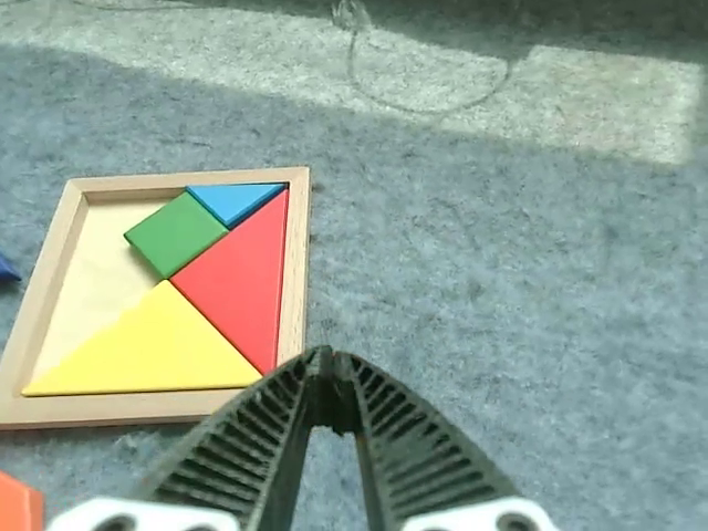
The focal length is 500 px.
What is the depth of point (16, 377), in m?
0.195
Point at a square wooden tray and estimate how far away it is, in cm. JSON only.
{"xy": [50, 315], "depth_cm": 21.3}
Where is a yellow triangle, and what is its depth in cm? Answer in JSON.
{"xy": [160, 347], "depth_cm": 19.7}
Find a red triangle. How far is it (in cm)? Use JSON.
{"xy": [232, 282], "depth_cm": 21.2}
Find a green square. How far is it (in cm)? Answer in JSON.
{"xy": [180, 231], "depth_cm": 22.7}
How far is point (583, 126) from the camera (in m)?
0.264
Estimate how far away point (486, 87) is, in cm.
28.3
